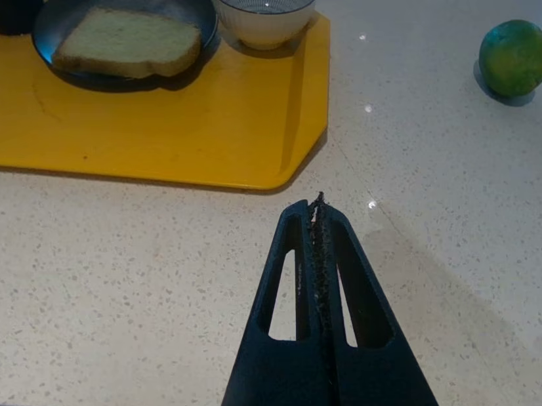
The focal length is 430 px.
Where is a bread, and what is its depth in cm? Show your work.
Location: (136, 44)
Opposite edges: (66, 37), (199, 51)
Apparent size = √((199 − 66)² + (51 − 37)²) = 134 px
Physical size ≈ 14.0 cm
Depth = focal length × physical size ÷ apparent size = 430 × 14.0 ÷ 134 = 44.9 cm
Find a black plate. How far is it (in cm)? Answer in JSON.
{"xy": [48, 35], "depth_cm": 45.9}
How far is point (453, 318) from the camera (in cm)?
31.9
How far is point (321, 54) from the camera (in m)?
0.434
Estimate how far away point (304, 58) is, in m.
0.430
